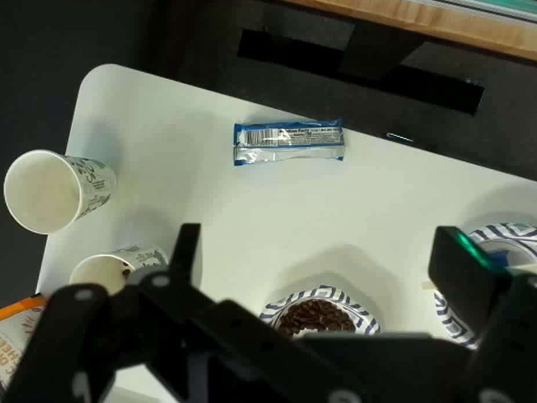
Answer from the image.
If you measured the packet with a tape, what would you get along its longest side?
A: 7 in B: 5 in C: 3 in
B

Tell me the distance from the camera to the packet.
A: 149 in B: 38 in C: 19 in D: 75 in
C

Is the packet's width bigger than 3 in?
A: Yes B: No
B

